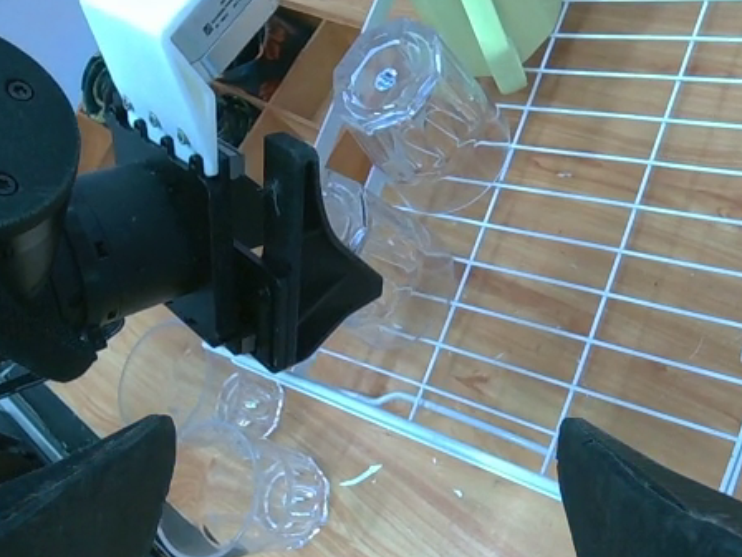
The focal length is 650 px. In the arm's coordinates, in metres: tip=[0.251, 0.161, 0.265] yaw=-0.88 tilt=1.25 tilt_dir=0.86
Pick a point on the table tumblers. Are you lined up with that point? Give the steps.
Table tumblers: at (265, 504)
Going straight down, the gripper lands at: (583, 518)
Offset right in the picture ≈ -0.192 m
Offset up in the picture ≈ 0.014 m
Picture right, in the arm's axes = (cos(yaw), sin(yaw)) = (cos(-0.88), sin(-0.88)) = (0.637, -0.771)
Picture up, in the arm's axes = (-sin(yaw), cos(yaw)) = (0.771, 0.637)
Move = offset right × picture right + offset up × picture up = -0.192 × (0.637, -0.771) + 0.014 × (0.771, 0.637) = (-0.112, 0.157) m
New position = tip + move = (0.251, 0.161) + (-0.112, 0.157) = (0.139, 0.318) m
Length of the move = √((-0.112)² + 0.157²) = 0.193 m
Lined up (within 0.02 m)? 0.193 ≥ 0.02, so no
